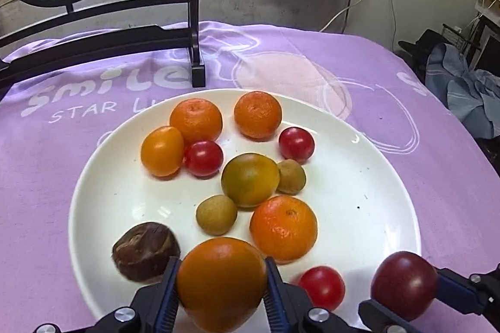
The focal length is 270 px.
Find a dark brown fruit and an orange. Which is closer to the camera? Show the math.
Dark brown fruit: at (145, 251), depth ~ 14.5 cm
Orange: at (222, 283), depth ~ 9.7 cm
Depths: 9.7 < 14.5
Closer to the camera: orange
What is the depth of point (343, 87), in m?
0.32
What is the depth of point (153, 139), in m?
0.19
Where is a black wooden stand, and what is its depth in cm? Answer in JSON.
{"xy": [86, 45], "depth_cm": 30.2}
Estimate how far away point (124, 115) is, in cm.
26.3
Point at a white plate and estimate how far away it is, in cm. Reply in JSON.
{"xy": [375, 192], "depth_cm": 20.6}
